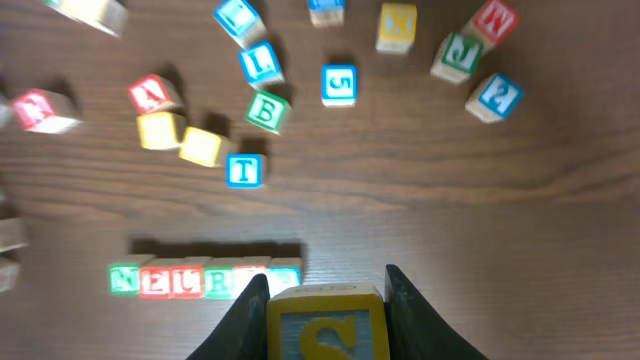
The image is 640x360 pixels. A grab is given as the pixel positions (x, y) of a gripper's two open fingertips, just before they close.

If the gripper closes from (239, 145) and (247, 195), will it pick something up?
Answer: Yes

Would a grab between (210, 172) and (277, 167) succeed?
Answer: No

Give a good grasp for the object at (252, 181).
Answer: [[246, 202], [252, 137]]

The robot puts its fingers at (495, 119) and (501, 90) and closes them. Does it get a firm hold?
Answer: No

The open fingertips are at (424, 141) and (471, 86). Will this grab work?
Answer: No

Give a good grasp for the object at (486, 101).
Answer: [[469, 133], [517, 78]]

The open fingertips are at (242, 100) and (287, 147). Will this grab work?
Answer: Yes

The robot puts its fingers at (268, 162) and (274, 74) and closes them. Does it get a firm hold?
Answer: No

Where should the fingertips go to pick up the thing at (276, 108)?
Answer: [[247, 103], [296, 126]]

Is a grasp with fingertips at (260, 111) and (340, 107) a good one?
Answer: No

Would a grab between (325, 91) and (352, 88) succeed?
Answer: No

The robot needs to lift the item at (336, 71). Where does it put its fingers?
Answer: [[311, 90], [366, 89]]

